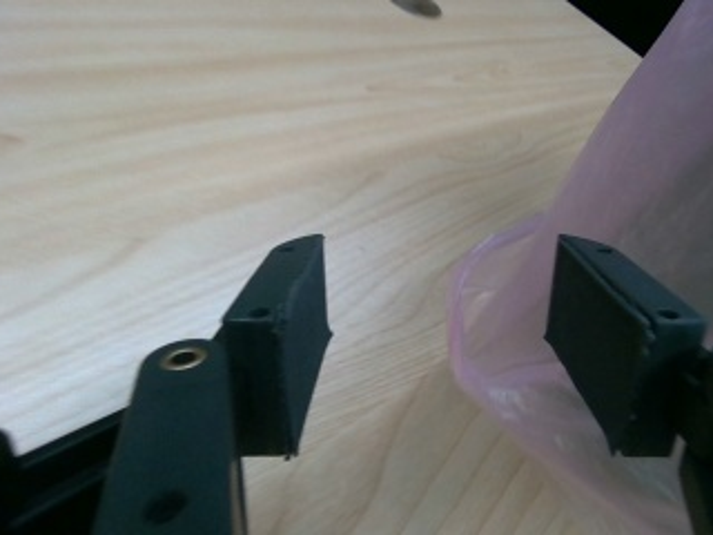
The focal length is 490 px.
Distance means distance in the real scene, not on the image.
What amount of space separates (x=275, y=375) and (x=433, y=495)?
98 mm

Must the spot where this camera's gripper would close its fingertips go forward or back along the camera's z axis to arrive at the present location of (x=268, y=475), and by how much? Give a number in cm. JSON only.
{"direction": "forward", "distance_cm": 3.0}

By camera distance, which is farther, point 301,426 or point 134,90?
point 134,90

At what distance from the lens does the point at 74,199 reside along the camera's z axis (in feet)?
0.599

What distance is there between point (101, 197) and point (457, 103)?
0.216 metres

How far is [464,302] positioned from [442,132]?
4.91 inches

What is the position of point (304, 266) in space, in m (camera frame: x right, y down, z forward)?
(-0.010, 0.000, 0.093)

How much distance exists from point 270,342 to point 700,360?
0.066 metres

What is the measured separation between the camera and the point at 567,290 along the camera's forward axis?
97 mm

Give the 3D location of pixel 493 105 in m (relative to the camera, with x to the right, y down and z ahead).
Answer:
(0.093, -0.110, 0.321)

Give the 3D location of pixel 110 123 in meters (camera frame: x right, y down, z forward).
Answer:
(-0.102, -0.060, 0.212)

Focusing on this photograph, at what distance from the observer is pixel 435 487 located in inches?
5.97

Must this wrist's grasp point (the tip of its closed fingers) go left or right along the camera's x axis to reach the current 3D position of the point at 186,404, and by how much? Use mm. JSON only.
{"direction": "left", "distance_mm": 42}

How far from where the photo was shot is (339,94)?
275 millimetres

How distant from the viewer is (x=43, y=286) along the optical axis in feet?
0.523

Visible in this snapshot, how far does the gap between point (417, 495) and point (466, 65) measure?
302mm

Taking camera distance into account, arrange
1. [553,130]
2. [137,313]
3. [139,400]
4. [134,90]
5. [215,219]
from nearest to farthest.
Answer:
[139,400]
[137,313]
[215,219]
[134,90]
[553,130]

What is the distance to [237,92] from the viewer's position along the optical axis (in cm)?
25.0

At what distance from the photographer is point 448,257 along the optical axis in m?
0.217

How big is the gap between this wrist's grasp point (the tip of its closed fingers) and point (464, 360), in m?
0.075

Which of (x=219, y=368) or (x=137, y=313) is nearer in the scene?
(x=219, y=368)

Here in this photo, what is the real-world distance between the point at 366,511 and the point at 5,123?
0.636 ft

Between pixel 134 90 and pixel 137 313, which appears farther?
pixel 134 90

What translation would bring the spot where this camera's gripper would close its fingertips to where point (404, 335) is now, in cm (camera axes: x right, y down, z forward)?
(-0.2, 1.8, 7.2)

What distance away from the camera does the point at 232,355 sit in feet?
0.255

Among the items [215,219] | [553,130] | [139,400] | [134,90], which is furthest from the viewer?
[553,130]

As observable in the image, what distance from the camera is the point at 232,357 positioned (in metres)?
0.078
